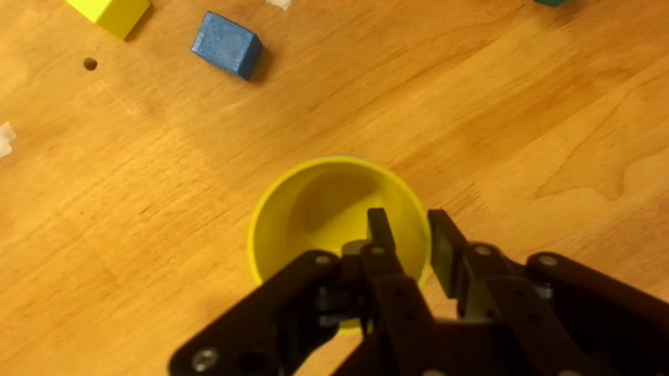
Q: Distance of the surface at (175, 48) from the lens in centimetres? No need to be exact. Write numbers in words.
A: Twenty-eight centimetres.
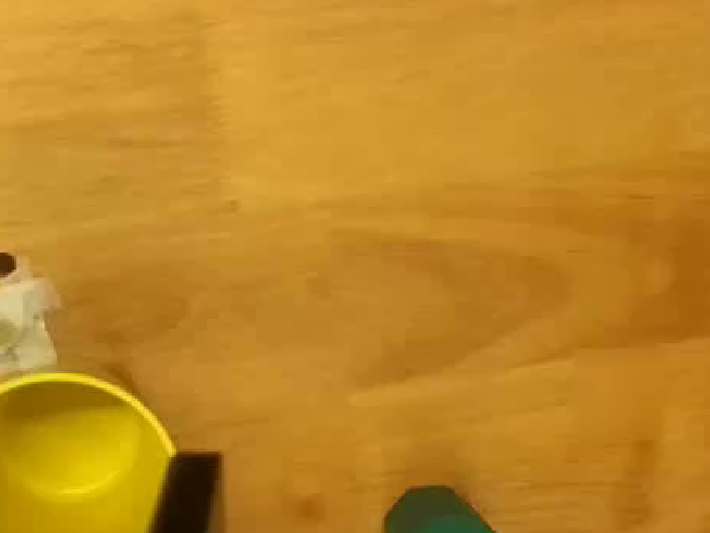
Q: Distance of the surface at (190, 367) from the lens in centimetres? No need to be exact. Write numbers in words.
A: Forty-three centimetres.
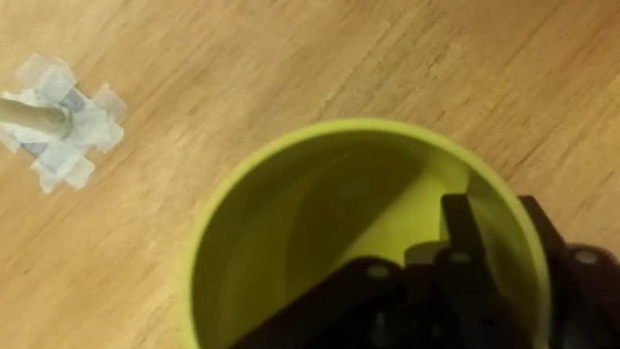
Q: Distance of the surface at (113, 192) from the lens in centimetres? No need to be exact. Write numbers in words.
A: Twenty-four centimetres.
